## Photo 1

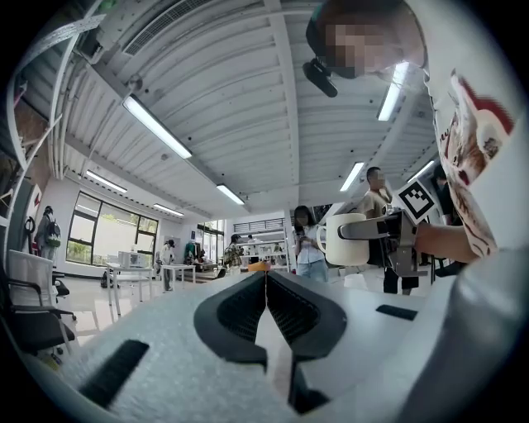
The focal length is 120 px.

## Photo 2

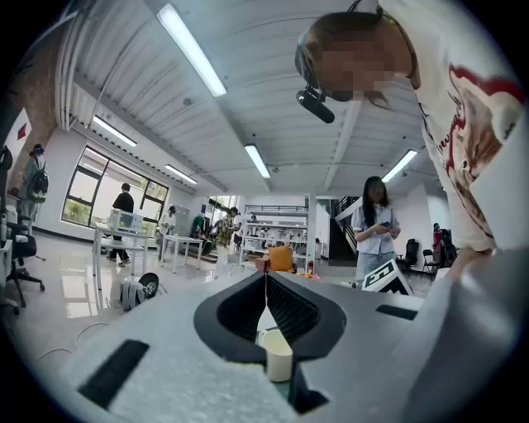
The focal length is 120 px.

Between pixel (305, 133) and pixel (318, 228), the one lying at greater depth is pixel (318, 228).
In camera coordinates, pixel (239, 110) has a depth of 171 centimeters.
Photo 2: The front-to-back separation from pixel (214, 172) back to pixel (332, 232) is 181 centimeters.
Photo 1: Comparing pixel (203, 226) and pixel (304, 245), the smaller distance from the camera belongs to pixel (304, 245).
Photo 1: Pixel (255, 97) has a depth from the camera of 134 centimeters.
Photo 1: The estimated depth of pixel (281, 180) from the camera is 339 centimeters.
